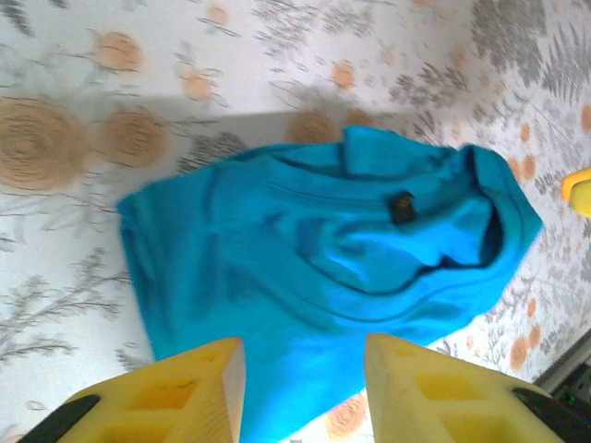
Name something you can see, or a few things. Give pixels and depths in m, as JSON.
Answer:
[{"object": "small dark tag", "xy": [399, 208], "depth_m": 0.189}]

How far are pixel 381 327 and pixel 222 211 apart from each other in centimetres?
10.9

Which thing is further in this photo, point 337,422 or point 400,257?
point 337,422

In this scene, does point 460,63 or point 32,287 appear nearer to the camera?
point 32,287

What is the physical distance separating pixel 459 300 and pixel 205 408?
207mm

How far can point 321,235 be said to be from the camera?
0.571ft

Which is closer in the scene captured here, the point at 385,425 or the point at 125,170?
the point at 385,425

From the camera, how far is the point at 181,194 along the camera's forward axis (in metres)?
0.147

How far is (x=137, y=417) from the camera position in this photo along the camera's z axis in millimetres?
59

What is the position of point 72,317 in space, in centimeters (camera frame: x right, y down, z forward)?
(-10.2, 4.3, 16.1)

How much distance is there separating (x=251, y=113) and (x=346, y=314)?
0.123 meters

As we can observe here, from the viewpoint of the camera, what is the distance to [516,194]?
8.83 inches

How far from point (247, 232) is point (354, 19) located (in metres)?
0.179

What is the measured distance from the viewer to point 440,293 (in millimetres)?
224

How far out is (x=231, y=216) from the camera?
151 millimetres

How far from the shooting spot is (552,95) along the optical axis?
421mm

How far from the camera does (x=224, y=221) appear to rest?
0.489 feet

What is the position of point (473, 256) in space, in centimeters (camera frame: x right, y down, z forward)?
(10.1, 2.0, 20.7)
